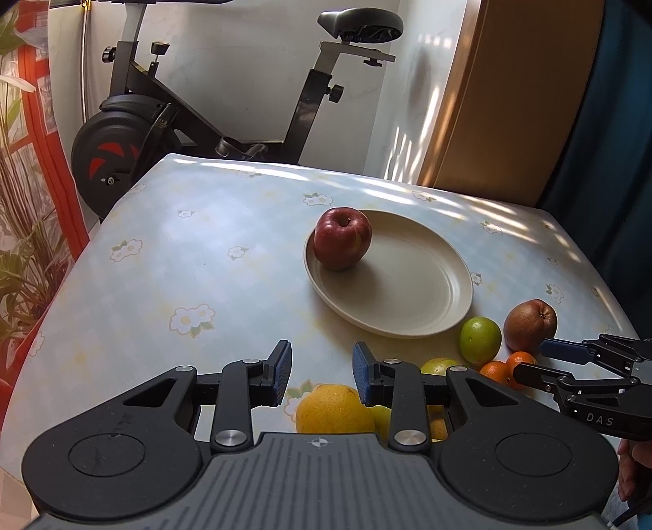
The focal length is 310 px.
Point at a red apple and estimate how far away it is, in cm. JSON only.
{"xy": [342, 237], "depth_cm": 30.4}
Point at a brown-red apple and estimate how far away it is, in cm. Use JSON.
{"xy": [529, 325], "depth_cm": 26.4}
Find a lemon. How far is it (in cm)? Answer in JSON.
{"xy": [331, 410], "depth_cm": 18.2}
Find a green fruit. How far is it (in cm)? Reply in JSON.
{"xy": [480, 339], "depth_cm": 25.8}
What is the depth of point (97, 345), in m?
0.232
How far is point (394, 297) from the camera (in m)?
0.327
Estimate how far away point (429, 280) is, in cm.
35.1
